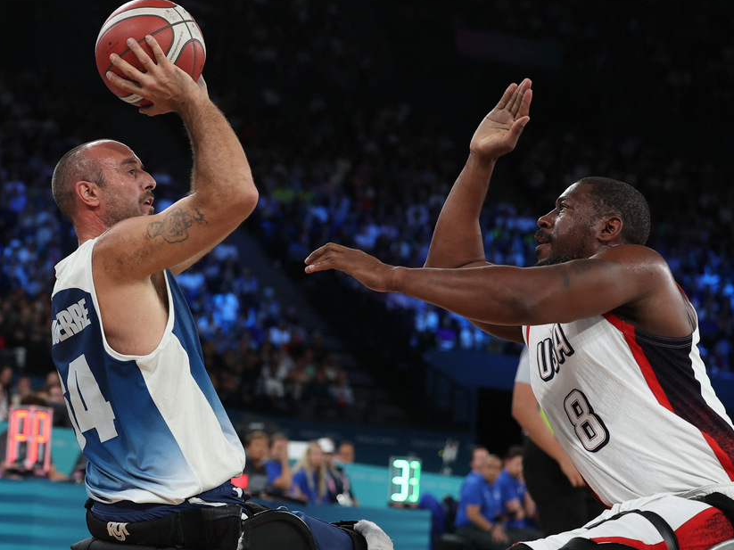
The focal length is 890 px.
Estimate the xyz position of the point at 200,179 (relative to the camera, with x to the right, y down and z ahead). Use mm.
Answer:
(-572, -327, 3046)

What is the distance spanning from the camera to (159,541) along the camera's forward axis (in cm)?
311

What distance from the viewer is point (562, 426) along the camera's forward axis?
3562 millimetres

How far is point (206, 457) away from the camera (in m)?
3.17

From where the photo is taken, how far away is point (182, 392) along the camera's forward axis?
3160 millimetres

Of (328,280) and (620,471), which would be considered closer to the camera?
(620,471)

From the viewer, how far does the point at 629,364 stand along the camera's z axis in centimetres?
331

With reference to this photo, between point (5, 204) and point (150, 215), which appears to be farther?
point (5, 204)

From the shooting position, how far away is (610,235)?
354 cm

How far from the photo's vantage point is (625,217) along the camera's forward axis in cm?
356

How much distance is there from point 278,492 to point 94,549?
6131 mm

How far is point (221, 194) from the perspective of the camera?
3016 millimetres

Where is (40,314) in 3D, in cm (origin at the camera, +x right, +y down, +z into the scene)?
(-491, 59, 1331)

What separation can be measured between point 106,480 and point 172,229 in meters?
0.98

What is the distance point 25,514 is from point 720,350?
1536 cm

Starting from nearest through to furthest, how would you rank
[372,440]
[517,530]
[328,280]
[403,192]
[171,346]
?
[171,346], [517,530], [372,440], [328,280], [403,192]

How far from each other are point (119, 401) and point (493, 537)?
7863 millimetres

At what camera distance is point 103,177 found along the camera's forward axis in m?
3.43

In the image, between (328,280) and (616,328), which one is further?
(328,280)

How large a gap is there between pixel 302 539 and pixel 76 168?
5.42 ft

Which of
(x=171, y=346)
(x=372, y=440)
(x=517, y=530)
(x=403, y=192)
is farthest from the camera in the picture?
(x=403, y=192)

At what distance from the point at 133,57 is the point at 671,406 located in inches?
94.0

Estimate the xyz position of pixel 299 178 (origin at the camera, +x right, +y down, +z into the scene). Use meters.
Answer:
(-1.60, -2.27, 20.98)
